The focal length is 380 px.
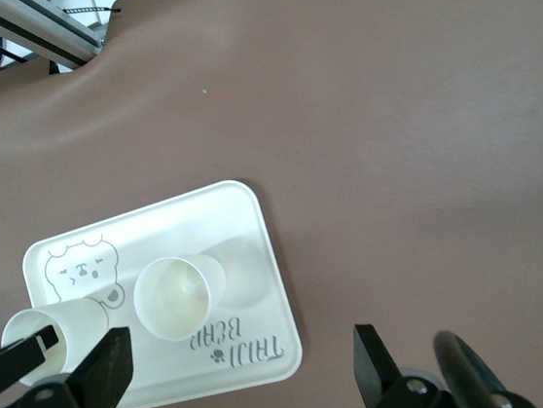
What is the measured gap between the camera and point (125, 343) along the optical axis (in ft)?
0.47

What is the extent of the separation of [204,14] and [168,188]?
203 mm

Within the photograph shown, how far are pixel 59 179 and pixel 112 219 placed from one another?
9.4 cm

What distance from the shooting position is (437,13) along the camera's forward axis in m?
0.38

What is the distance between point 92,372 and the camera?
0.384 ft

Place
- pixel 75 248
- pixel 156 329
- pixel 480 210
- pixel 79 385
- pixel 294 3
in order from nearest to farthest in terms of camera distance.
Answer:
pixel 79 385, pixel 156 329, pixel 480 210, pixel 294 3, pixel 75 248

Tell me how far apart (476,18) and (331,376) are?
397mm

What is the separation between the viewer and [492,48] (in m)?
0.37

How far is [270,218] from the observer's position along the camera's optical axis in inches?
16.29

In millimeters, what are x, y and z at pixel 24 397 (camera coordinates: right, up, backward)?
(-68, -53, -103)

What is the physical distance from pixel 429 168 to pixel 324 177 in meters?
0.11

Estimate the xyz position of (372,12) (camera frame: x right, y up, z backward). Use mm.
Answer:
(105, 201, -388)

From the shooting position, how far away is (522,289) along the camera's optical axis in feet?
1.21

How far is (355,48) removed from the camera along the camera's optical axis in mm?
392

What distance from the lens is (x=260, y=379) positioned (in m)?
0.41

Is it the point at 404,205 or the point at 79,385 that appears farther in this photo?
the point at 404,205

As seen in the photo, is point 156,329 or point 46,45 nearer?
point 156,329

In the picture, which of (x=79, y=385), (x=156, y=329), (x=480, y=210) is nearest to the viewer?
(x=79, y=385)

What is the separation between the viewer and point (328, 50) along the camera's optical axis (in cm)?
39.7

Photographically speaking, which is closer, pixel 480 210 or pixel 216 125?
pixel 480 210

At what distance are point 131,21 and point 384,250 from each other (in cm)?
38.9

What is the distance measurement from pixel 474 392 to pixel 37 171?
0.51 m

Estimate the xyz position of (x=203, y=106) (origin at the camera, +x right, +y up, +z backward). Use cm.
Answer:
(-7.7, 11.0, -42.3)
